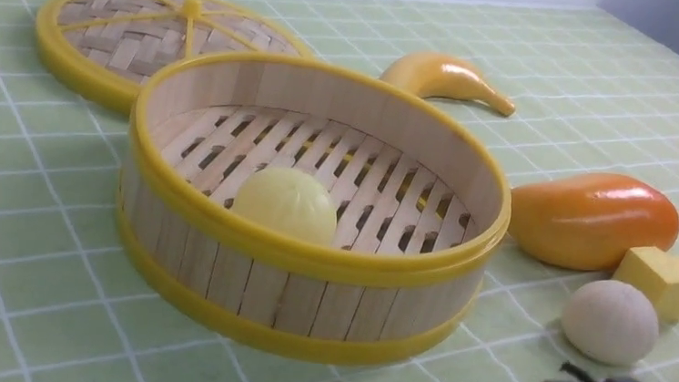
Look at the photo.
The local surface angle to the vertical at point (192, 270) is 2 deg.
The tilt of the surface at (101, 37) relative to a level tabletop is 14 deg.
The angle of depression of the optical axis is 30 deg.
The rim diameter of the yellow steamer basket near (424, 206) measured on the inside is 213 millimetres.
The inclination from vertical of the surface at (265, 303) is 2 deg.
